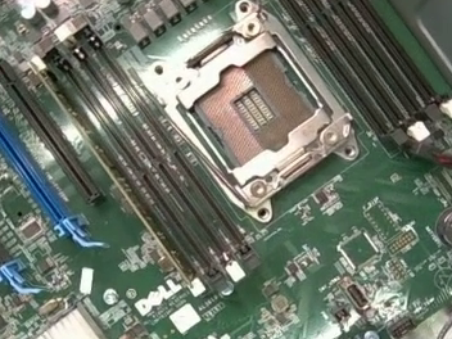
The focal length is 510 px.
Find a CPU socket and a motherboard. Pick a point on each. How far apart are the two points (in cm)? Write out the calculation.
CPU socket: pixel (260, 117), depth ≈ 26.9 cm
Motherboard: pixel (152, 170), depth ≈ 27.1 cm
Difference in the image plane ≈ 6.4 cm
Depth difference = 27.1 - 26.9 = 0.2 cm
Total distance = √(difference in the image plane² + depth difference²) = √(6.4² + 0.2²) = 6.4 cm
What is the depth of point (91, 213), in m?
0.274
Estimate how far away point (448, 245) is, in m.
0.267
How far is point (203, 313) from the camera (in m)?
0.273
